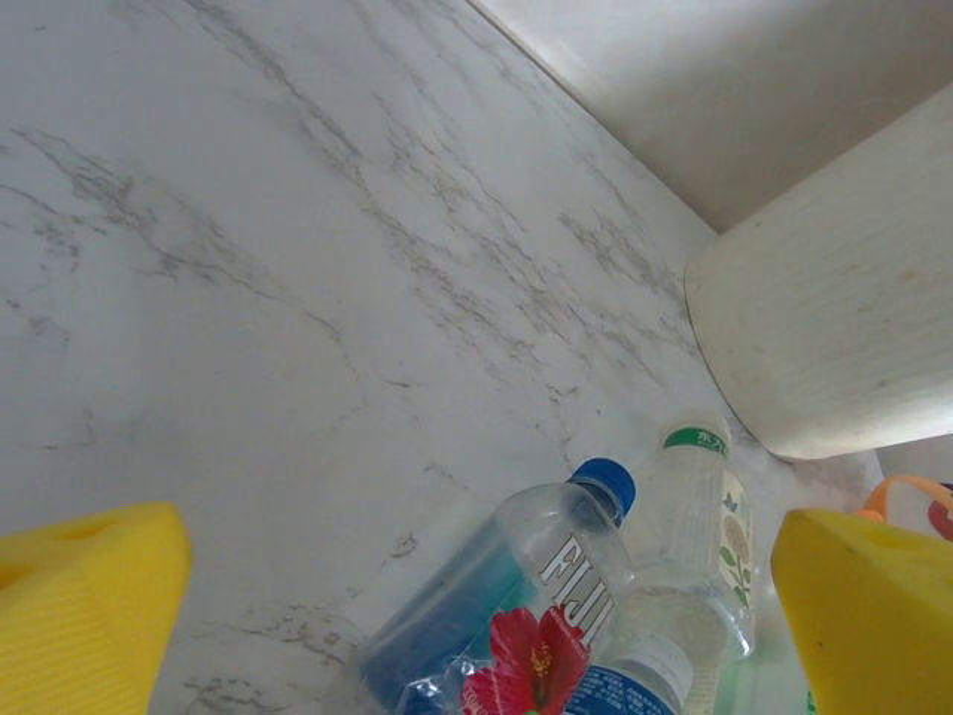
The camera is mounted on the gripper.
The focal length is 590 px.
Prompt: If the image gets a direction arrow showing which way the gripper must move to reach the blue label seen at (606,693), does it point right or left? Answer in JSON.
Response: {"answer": "right"}

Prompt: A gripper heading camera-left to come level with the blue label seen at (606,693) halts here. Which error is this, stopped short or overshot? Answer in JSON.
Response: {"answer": "overshot"}

